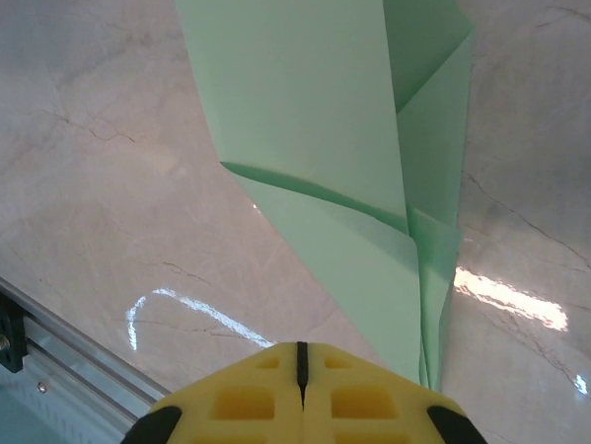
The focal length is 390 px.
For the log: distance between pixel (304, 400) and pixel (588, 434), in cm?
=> about 13.0 centimetres
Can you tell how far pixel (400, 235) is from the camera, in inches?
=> about 5.4 inches
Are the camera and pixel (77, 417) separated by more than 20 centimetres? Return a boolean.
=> true
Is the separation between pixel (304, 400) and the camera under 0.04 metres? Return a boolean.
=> false
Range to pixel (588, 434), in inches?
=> about 5.3 inches
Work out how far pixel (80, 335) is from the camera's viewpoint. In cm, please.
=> about 28.0 centimetres
